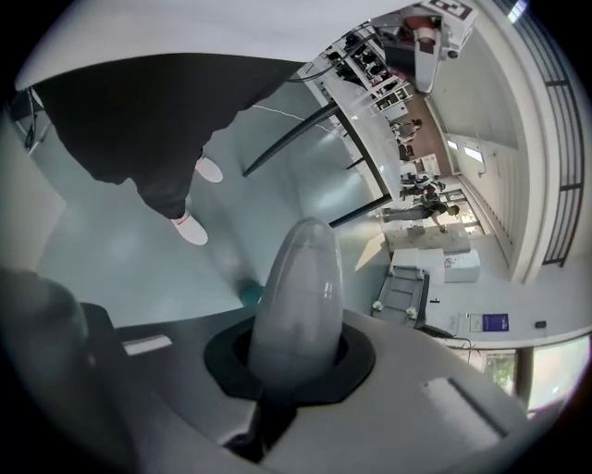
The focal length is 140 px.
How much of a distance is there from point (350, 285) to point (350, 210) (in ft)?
2.872

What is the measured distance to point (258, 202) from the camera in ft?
3.047

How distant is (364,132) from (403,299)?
2.286 m

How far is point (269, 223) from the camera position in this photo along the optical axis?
3.156 feet

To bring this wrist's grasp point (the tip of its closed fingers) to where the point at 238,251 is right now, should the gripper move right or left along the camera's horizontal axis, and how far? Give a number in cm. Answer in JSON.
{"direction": "left", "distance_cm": 35.1}

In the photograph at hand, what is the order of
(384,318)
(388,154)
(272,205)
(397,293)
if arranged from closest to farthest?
(388,154) → (272,205) → (384,318) → (397,293)

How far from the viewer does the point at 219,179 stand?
76.5cm

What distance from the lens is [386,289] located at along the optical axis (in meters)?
1.985

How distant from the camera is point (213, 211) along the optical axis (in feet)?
2.454

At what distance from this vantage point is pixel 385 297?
1.879 metres

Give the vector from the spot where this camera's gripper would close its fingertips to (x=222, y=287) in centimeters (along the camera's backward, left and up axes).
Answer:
(-62.2, 42.6, -26.4)

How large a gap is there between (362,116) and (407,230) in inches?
129.47

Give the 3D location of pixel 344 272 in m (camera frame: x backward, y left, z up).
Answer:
(-1.427, -0.514, -0.426)

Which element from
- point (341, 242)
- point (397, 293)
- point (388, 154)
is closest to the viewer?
point (388, 154)

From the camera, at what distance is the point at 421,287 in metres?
1.655

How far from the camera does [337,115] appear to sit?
450mm

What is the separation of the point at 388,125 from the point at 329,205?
98.5 cm

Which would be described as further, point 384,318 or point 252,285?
point 384,318

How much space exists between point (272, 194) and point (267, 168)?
0.725 feet

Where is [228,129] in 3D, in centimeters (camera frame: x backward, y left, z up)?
(-83.5, 51.1, 77.3)

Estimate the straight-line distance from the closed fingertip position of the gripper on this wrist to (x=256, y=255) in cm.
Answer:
82.0

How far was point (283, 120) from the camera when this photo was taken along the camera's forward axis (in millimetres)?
1160

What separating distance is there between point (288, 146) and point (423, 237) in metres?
3.124

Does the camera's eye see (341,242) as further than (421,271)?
No

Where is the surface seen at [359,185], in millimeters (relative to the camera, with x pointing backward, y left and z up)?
(-1857, -902, 683)

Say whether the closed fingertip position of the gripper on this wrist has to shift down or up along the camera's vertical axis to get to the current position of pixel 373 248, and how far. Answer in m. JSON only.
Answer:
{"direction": "down", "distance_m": 0.178}

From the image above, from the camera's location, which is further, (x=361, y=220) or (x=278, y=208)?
(x=361, y=220)
